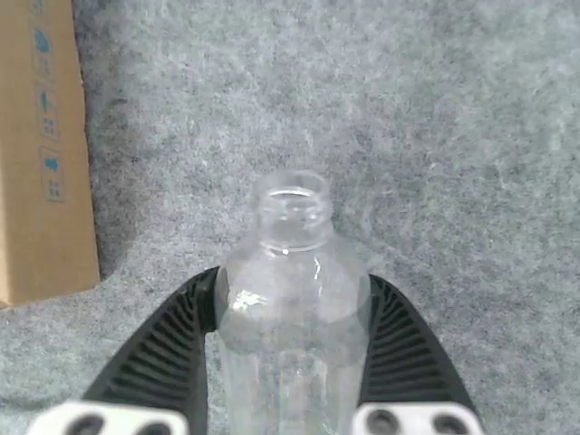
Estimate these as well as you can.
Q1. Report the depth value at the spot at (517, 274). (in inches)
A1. around 7.0 in

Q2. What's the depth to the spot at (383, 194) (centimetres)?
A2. around 18.2 cm

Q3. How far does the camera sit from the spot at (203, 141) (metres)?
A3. around 0.186 m

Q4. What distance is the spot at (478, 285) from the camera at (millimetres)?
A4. around 178 mm

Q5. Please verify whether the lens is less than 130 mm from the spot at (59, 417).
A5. yep

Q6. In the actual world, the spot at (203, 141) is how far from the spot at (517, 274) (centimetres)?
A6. around 15.0 cm

